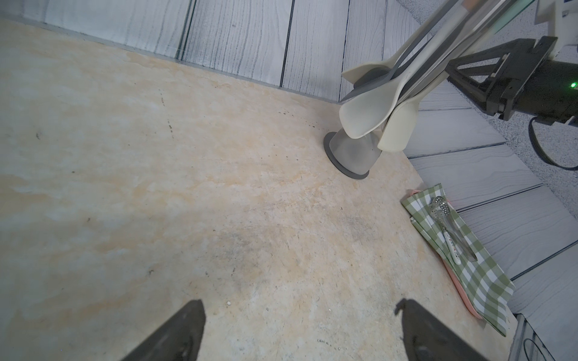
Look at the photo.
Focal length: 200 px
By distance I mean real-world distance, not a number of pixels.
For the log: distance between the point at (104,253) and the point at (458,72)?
Looks like 47.1 cm.
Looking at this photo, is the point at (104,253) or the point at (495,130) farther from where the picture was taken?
The point at (495,130) is farther.
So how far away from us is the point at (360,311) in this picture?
Depth: 29.6 cm.
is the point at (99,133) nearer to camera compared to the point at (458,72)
yes
